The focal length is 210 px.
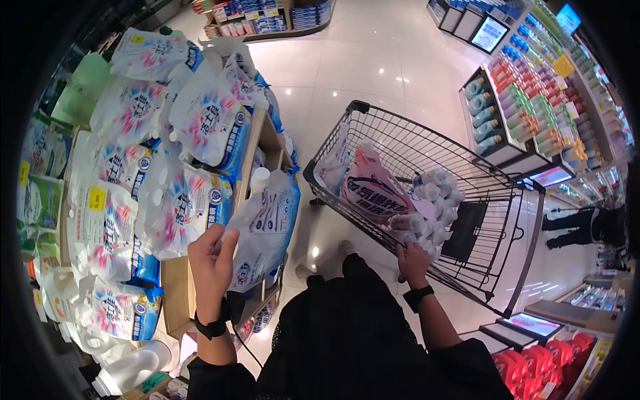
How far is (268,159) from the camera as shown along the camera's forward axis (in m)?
0.996

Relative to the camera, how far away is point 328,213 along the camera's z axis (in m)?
1.372

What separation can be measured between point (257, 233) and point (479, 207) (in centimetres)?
83.4

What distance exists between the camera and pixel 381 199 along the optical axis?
2.294 ft

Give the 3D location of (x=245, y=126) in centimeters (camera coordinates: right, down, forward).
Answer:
(-27.3, -26.5, 58.4)

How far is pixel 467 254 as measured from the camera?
63.4 cm

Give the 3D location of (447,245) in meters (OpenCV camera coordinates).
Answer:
(0.506, 0.160, 0.776)

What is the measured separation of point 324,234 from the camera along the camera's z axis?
1399 millimetres

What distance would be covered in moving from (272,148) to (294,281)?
0.869 m

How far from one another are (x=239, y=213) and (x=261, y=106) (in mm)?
584

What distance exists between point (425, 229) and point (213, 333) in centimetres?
77.9

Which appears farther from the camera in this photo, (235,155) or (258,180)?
(235,155)

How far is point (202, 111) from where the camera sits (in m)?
0.428

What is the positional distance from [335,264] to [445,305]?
1.054 meters

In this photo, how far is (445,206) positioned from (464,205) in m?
0.127

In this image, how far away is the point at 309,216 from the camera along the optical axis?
4.532 feet

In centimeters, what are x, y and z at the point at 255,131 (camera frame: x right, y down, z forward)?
(-25.6, -26.3, 63.5)

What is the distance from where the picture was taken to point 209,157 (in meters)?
0.487

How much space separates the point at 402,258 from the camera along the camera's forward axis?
52.7 centimetres
